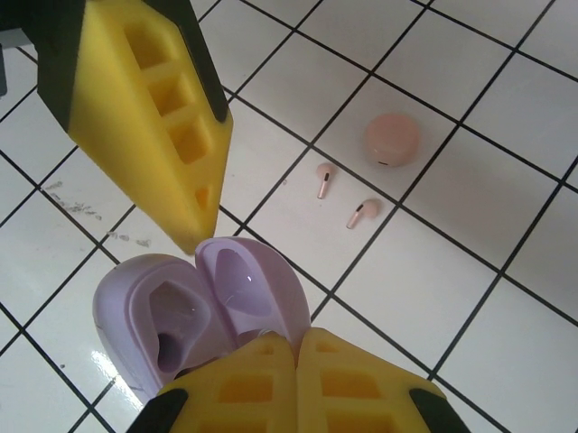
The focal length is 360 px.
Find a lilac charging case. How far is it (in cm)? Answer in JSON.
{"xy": [169, 316], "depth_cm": 8.1}
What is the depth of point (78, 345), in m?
0.31
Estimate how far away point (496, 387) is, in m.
0.27
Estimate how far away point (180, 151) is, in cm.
9.1
